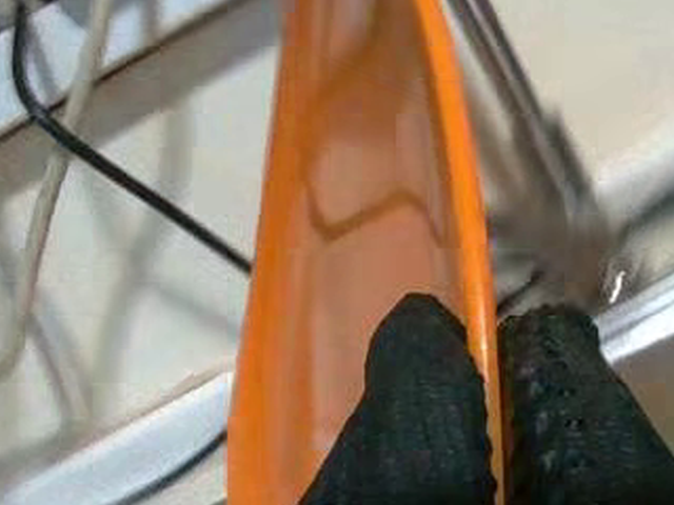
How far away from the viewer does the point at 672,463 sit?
0.219 feet

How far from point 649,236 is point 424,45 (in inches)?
12.78

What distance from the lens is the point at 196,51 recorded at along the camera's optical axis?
0.40 meters

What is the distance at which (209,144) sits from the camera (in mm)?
420

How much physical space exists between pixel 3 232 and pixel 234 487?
0.759ft

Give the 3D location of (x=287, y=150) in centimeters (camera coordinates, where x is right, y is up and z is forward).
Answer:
(-1.3, 2.8, 23.7)

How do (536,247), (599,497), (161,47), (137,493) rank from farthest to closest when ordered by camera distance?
(137,493) → (161,47) → (536,247) → (599,497)

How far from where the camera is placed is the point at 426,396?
0.07m

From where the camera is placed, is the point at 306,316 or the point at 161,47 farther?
the point at 161,47

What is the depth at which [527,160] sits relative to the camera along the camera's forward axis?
1.204ft

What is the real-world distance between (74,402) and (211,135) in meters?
0.17

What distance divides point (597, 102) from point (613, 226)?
2.48 inches

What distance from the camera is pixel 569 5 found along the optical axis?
394 millimetres

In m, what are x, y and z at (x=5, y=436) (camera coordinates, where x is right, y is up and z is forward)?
(-0.180, -0.101, 0.476)

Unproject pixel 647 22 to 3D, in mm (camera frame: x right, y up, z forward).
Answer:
(152, 113, 397)

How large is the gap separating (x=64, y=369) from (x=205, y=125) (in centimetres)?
15.6

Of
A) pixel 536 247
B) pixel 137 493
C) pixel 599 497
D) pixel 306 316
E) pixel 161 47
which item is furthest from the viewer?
pixel 137 493

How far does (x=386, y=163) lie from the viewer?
17.3 centimetres

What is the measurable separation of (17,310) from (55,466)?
0.477 feet

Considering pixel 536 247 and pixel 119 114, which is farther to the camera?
pixel 119 114

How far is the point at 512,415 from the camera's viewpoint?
7.6 cm

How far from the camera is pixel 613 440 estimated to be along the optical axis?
0.222 feet
